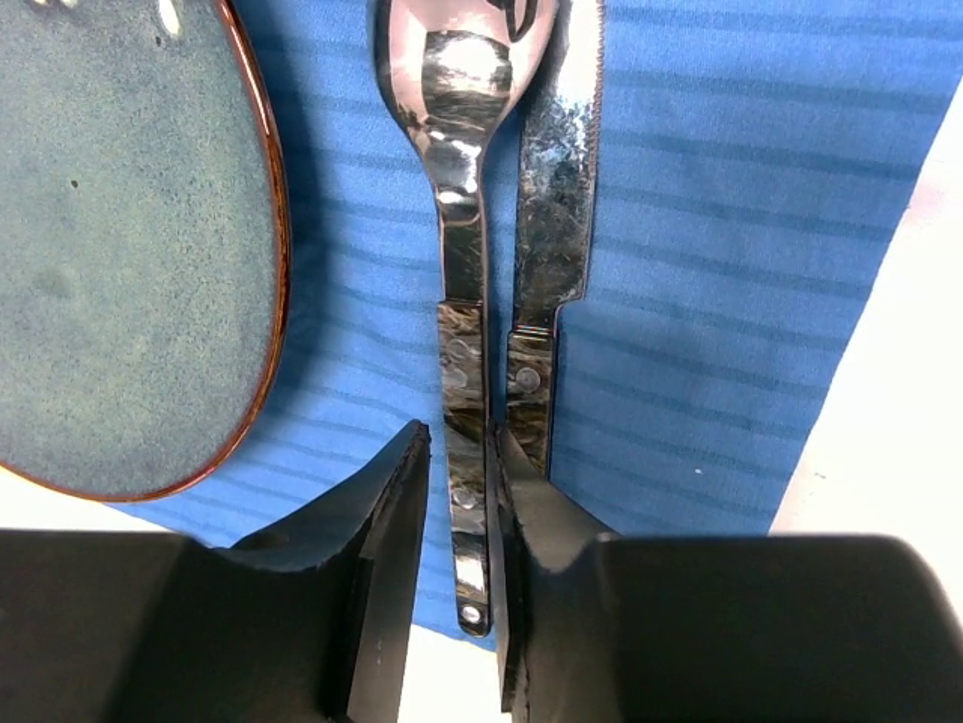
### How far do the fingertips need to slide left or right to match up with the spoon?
right: 2 millimeters

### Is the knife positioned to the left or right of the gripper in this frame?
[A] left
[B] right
B

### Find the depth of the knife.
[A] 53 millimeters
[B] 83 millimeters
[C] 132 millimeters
C

